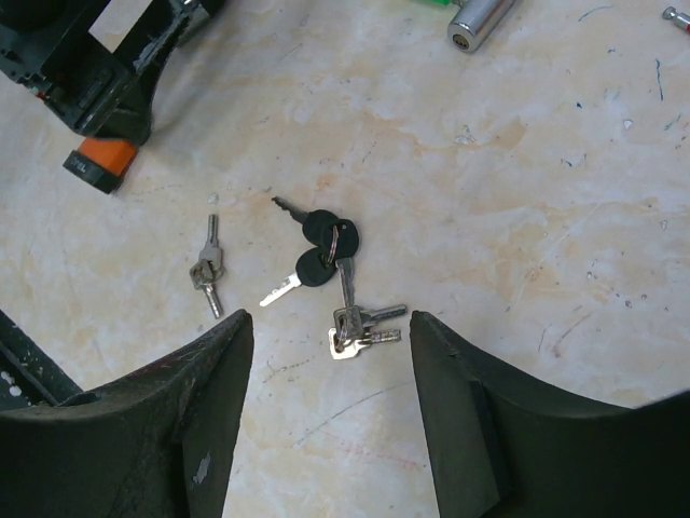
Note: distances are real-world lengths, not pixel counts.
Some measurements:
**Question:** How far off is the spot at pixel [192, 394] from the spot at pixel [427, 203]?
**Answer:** 186 millimetres.

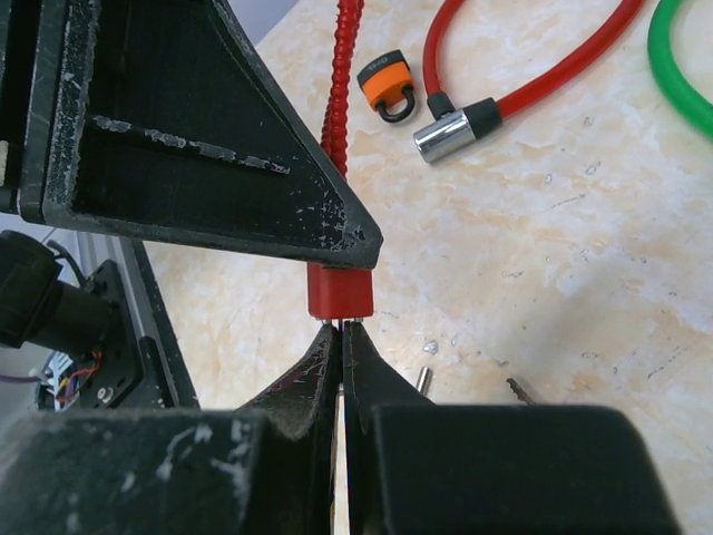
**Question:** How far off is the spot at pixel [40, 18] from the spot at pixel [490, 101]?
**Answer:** 272 millimetres.

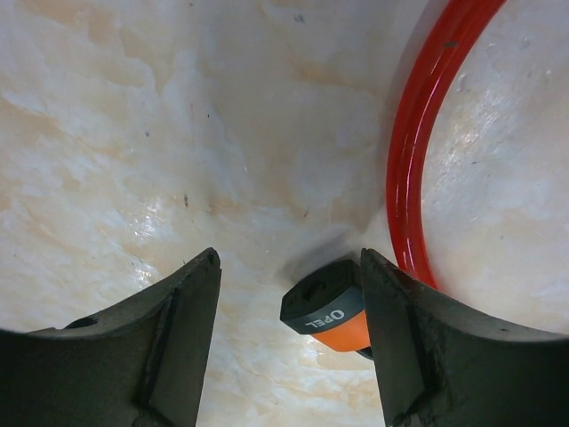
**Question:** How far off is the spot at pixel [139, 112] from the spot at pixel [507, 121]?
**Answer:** 138 millimetres.

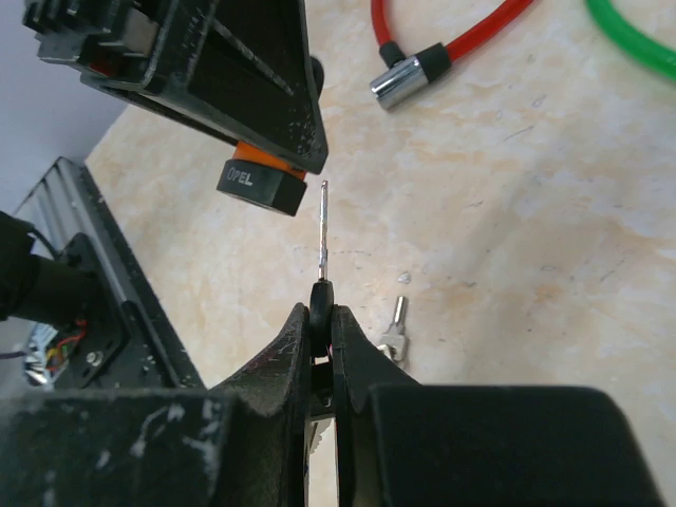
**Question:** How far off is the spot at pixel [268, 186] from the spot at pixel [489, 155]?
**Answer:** 170 millimetres.

